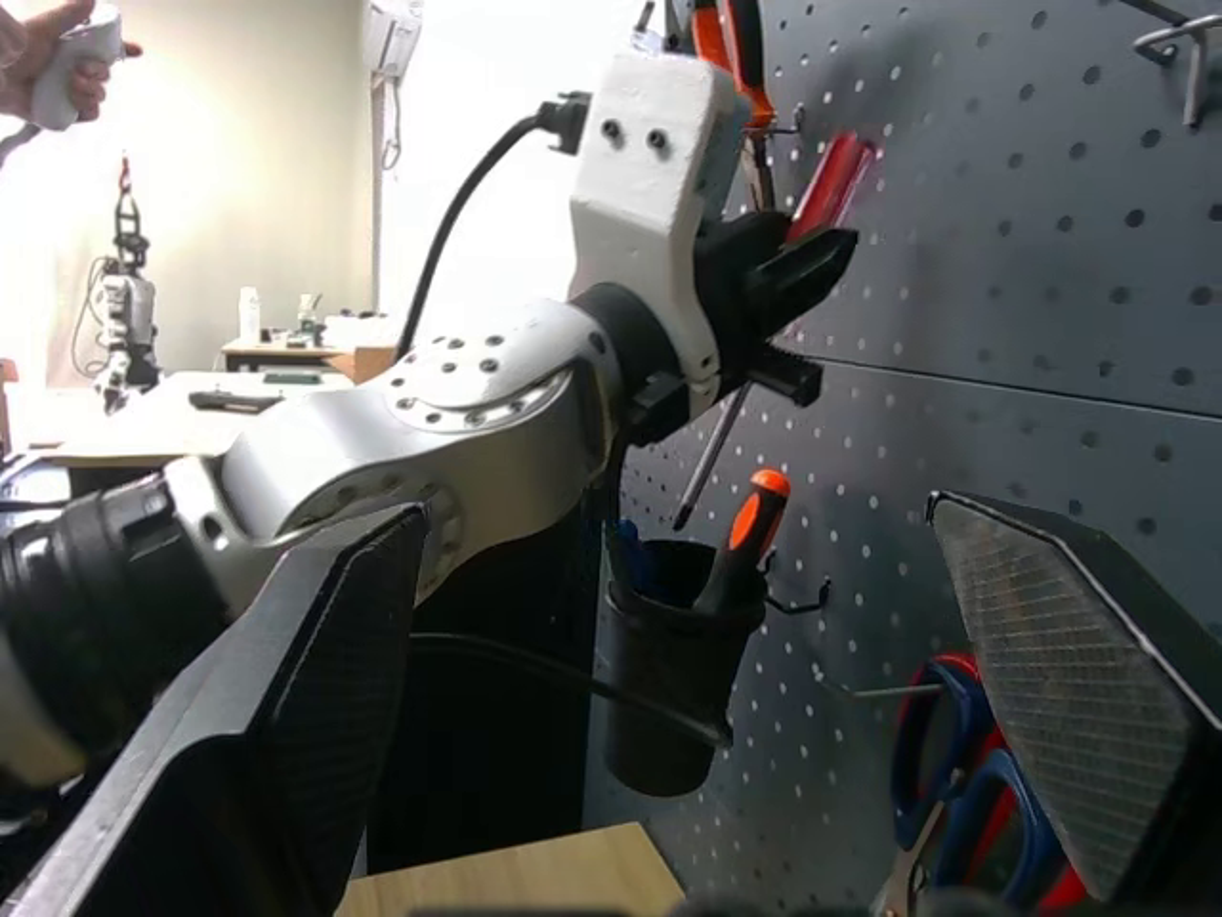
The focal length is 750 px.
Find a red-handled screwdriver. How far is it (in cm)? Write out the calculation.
Pixel: (757, 524)
Edges: (714, 614), (779, 472)
Apparent size = sqrt((779 - 714)^2 + (614 - 472)^2) = 156 px
Physical size: about 8.1 cm
Depth = focal length * physical size / apparent size = 750 * 8.1 / 156 = 38.9 cm
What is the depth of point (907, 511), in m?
0.329
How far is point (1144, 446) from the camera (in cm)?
23.3
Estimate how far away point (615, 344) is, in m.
0.228
